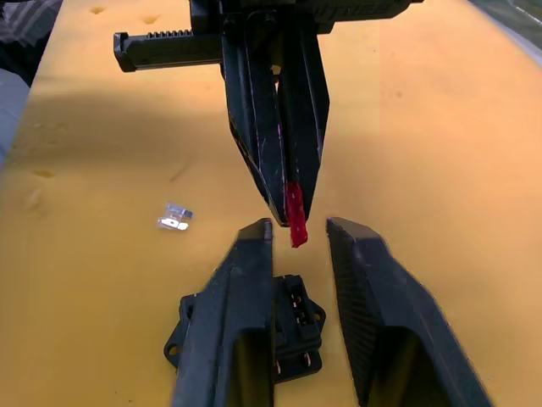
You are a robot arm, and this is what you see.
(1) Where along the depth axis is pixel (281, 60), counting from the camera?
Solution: ~0.116 meters.
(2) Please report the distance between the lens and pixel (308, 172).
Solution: ~0.102 meters.
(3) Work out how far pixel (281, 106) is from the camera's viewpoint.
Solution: ~0.110 meters.
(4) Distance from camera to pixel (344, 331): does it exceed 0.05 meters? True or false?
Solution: True.
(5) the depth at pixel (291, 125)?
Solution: ~0.105 meters.
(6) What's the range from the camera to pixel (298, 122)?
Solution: ~0.106 meters.
